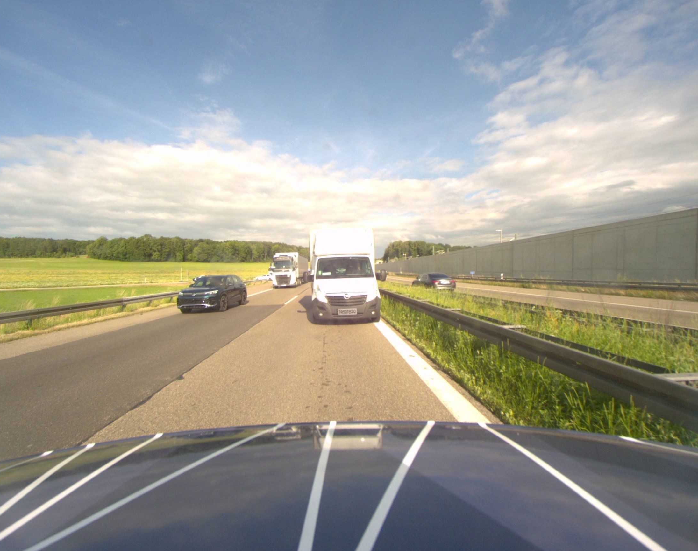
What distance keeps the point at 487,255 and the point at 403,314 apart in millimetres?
44638

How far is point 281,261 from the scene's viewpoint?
30383 millimetres

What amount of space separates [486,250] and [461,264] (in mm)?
9257

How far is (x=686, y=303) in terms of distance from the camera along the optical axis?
592 inches

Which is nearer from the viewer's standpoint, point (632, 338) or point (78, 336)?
point (632, 338)

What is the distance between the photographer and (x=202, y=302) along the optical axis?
37.2ft

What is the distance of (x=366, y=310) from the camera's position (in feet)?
27.0

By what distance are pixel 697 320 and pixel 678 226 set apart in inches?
705

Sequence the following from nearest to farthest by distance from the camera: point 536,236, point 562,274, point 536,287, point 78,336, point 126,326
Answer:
point 78,336 → point 126,326 → point 536,287 → point 562,274 → point 536,236

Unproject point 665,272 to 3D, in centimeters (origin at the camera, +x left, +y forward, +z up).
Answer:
(-2364, 2311, 23)

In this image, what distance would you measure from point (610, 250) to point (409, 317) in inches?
1143

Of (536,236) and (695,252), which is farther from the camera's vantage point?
(536,236)

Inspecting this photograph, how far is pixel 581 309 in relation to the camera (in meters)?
13.0

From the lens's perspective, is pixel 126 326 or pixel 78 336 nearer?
pixel 78 336

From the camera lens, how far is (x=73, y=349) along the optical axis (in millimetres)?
6772

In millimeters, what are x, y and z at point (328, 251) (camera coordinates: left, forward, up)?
(688, 9217, 753)

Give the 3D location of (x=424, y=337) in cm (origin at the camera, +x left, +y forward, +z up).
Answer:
(-155, 610, -129)

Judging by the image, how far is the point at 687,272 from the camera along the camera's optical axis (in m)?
21.8

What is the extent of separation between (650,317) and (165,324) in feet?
56.4

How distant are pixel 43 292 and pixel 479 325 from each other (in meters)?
64.8

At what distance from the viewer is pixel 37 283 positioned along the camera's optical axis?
56611mm

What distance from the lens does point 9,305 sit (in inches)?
1124

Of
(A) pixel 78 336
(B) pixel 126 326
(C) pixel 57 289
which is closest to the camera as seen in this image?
(A) pixel 78 336
